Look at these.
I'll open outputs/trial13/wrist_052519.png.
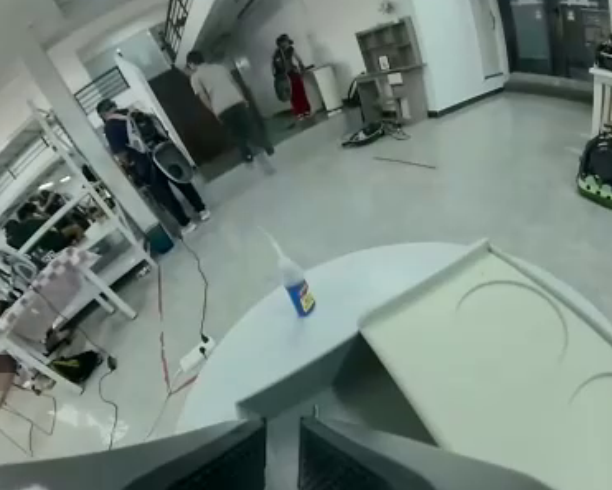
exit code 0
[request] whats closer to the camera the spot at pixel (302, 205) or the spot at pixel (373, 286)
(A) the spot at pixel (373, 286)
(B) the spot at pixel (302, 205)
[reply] A
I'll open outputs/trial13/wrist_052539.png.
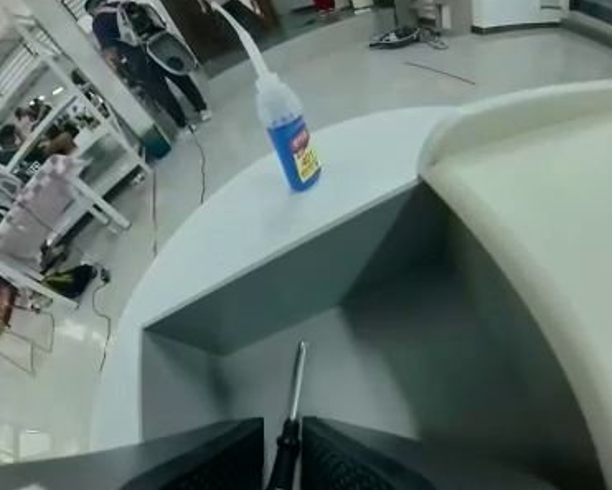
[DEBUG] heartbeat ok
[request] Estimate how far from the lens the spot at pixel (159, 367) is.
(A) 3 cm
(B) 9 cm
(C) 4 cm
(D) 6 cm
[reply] B
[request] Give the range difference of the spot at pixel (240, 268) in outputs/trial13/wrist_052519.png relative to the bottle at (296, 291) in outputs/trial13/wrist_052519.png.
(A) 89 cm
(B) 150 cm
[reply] B
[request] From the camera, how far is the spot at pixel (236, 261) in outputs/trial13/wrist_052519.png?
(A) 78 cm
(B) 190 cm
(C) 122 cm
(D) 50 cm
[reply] B
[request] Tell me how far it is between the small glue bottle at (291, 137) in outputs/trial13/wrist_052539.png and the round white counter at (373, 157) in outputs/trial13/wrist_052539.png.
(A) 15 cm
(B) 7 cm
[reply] B
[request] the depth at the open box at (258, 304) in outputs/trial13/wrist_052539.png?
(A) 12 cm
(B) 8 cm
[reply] A
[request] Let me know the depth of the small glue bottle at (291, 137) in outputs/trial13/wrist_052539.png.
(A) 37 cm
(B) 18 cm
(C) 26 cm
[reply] B
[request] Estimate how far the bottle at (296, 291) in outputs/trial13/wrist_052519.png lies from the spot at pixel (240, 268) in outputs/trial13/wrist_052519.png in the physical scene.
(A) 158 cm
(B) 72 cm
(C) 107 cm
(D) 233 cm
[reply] A
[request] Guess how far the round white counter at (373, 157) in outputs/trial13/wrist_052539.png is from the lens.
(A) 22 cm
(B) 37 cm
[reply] A
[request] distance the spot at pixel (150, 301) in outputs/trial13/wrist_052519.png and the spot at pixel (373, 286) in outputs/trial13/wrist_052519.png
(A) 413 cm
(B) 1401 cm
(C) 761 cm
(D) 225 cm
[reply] D
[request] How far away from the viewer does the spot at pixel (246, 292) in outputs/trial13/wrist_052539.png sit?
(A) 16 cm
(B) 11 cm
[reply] B
